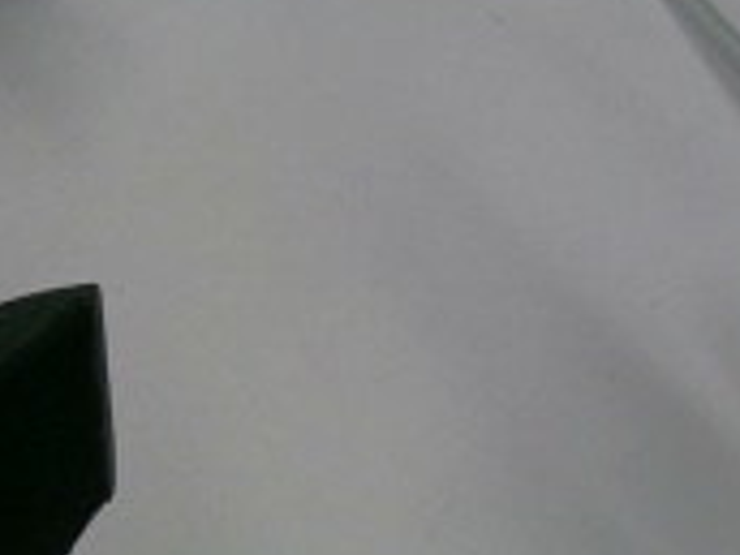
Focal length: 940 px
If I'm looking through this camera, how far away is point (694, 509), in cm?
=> 19.9 centimetres.
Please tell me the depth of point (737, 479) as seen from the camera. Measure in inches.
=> 7.8 inches.
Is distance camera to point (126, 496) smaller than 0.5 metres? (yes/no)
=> Yes.
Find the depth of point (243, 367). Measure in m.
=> 0.258 metres.
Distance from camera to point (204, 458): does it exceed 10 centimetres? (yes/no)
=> Yes.
